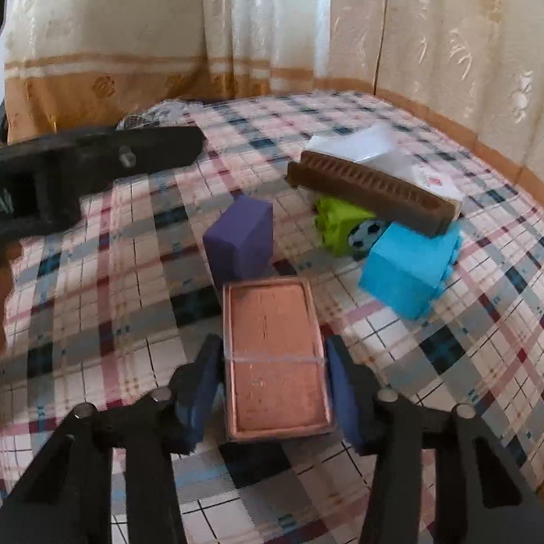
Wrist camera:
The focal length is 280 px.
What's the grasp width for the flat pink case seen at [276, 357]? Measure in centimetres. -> 4.1 centimetres
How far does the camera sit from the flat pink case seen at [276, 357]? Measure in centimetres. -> 10.9 centimetres
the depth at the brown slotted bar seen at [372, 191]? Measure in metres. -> 0.136 metres
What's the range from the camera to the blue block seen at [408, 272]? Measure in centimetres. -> 12.0 centimetres
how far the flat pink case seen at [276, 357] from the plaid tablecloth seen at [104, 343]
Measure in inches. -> 3.7 inches
